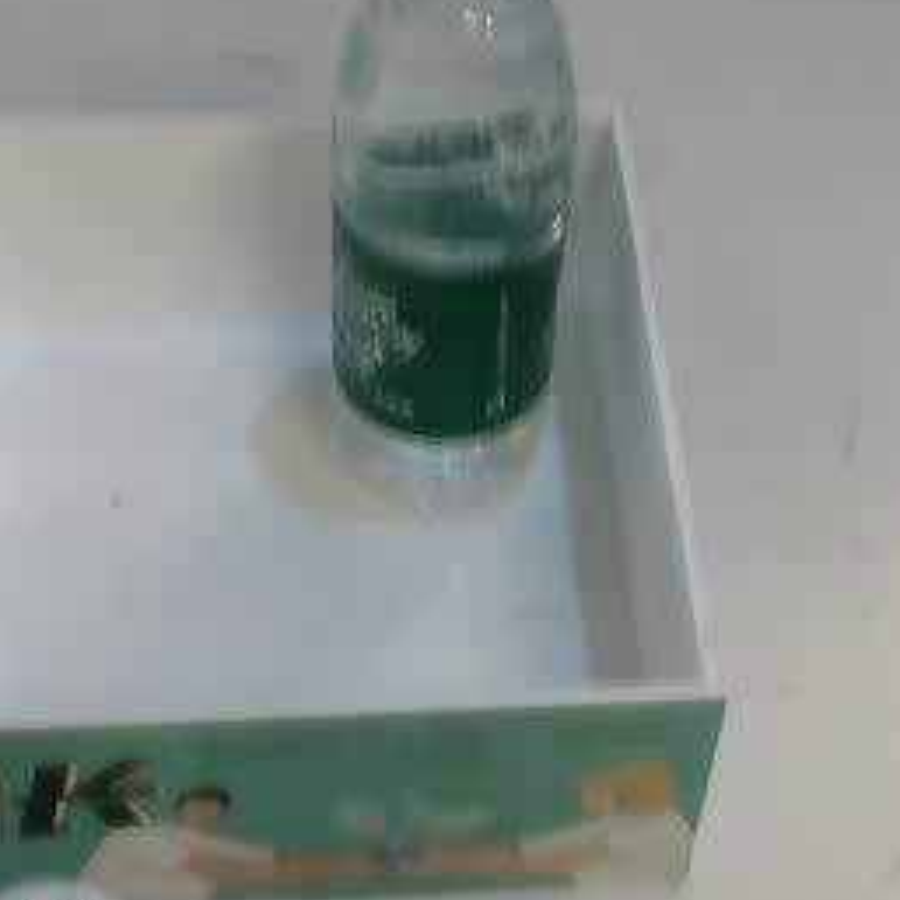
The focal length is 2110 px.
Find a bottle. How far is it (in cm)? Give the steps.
Pixel: (453, 99)
Endpoints: (334, 189), (569, 189)
Span in pixels = 569 - 334 = 235 px
True span ~ 5.7 cm
Distance = focal length * true span / span in pixels = 2110 * 5.7 / 235 = 51.2 cm
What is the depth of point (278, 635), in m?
0.575
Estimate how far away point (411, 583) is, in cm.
58.6
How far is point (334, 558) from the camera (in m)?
0.590
